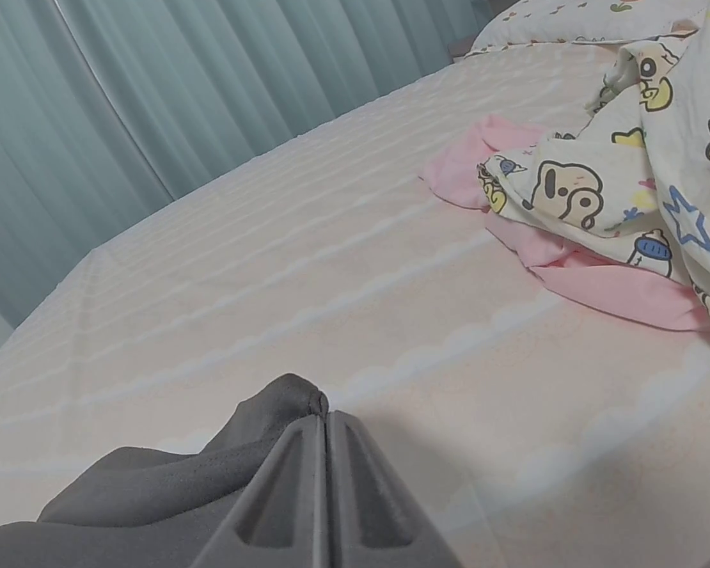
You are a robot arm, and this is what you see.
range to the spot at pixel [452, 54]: 46.9 inches
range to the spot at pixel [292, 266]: 12.2 inches
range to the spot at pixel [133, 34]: 36.5 inches
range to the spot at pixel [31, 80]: 35.4 inches
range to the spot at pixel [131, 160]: 47.9 inches
